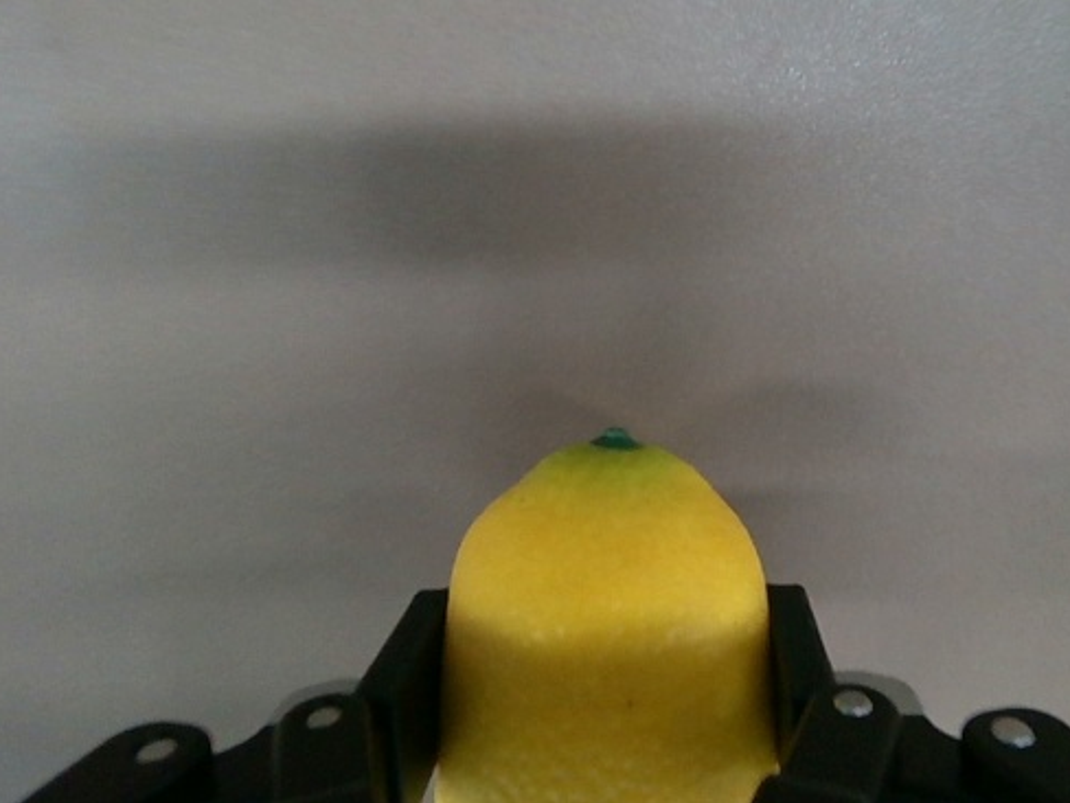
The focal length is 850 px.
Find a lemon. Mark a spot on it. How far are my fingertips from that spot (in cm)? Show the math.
Where the fingertips would meet: at (609, 626), depth ≈ 16.4 cm
Lemon: at (604, 687), depth ≈ 12.1 cm
Ahead = object depth − fingertip depth = 12.1 − 16.4 = -4.3 cm
Right of the fingertips ≈ 0.2 cm
Down from the fingertips ≈ -0.7 cm
Distance = √(ahead² + right² + down²) = √((-4.3)² + 0.2² + (-0.7)²) = 4.4 cm
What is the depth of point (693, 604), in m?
0.129
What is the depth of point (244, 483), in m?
0.190
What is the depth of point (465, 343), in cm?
18.1
